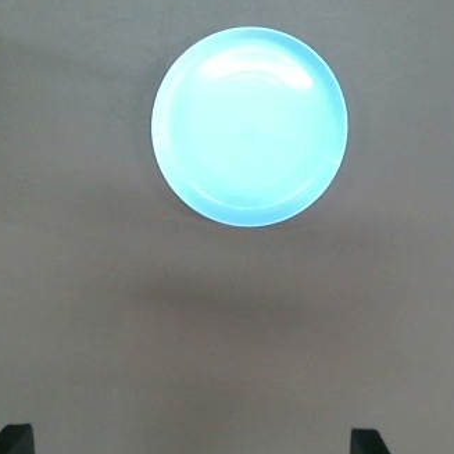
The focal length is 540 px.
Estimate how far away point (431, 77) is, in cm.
51.3
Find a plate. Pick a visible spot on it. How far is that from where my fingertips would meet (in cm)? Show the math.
Where the fingertips would meet: pixel (197, 442), depth ≈ 16.4 cm
Plate: pixel (249, 111), depth ≈ 51.7 cm
Forward = object depth - fingertip depth = 51.7 - 16.4 = 35.3 cm
Right of the fingertips ≈ 2.7 cm
Down from the fingertips ≈ -18.9 cm
Distance = √(forward² + right² + down²) = √(35.3² + 2.7² + (-18.9)²) = 40.1 cm
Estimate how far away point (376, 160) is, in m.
0.533
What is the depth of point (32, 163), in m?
0.530
